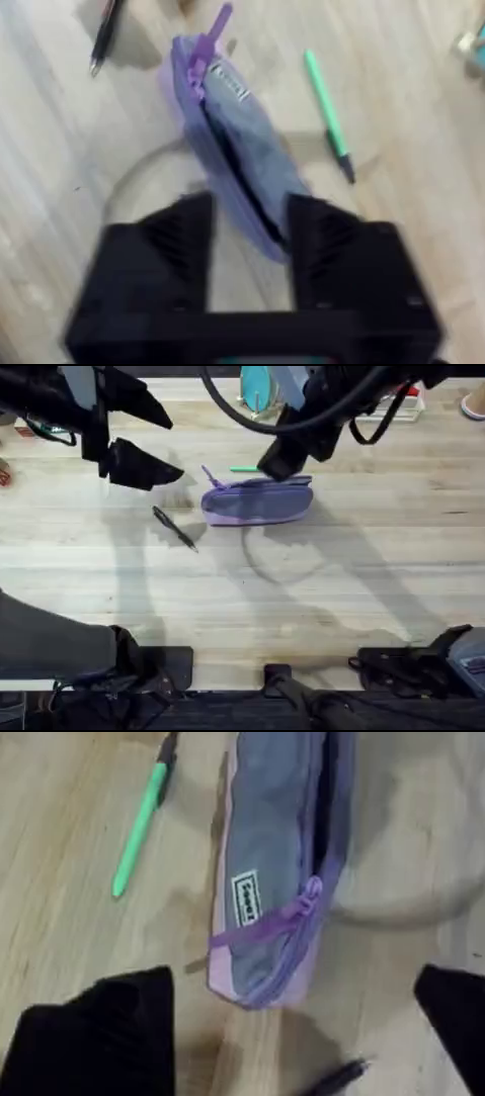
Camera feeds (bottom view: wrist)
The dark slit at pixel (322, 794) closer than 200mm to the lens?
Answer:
No
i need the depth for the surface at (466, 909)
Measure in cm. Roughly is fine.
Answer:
The surface at (466, 909) appears at a camera distance of 44cm.
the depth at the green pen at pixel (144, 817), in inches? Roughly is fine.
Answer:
The z-distance from the camera to the green pen at pixel (144, 817) is 16in.
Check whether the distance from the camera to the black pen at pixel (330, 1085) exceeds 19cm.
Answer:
Yes
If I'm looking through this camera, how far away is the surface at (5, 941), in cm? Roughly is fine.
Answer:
The surface at (5, 941) lies at roughly 37cm from the camera.
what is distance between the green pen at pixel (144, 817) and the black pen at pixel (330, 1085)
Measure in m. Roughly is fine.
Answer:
The straight-line distance between the green pen at pixel (144, 817) and the black pen at pixel (330, 1085) is 0.23m.
